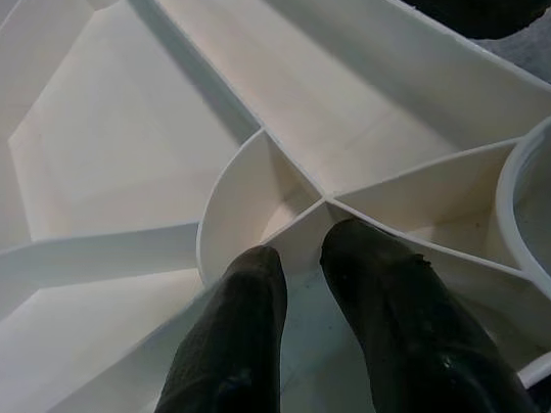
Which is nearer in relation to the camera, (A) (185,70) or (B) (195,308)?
(B) (195,308)

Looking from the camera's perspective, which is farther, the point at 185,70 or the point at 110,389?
the point at 185,70

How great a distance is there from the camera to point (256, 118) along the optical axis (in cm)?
14.1

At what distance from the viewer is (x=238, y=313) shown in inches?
2.73

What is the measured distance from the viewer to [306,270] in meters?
0.105

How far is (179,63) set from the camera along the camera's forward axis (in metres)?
0.186

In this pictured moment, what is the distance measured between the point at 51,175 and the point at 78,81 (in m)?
0.060

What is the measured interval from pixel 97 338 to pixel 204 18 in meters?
0.140

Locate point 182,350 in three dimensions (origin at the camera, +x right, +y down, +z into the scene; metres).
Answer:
(-0.015, 0.023, 0.067)

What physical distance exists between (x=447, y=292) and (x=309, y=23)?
0.415 ft

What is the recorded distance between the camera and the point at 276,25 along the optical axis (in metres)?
0.168

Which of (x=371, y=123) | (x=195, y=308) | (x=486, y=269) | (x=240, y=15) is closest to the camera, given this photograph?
(x=486, y=269)

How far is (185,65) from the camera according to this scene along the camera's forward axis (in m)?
0.183

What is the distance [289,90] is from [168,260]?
0.075 meters

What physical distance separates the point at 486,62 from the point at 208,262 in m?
0.099

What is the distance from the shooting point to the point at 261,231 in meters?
0.122

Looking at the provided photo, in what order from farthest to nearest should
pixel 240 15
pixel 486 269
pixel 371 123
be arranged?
pixel 240 15 > pixel 371 123 > pixel 486 269

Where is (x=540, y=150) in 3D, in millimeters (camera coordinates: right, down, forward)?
(53, -11, 83)

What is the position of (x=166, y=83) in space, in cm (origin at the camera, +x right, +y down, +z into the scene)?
(-4.8, -5.4, 18.2)

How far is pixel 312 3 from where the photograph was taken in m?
0.159

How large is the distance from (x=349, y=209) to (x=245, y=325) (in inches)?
1.68

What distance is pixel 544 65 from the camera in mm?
118

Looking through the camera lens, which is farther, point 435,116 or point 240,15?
point 240,15
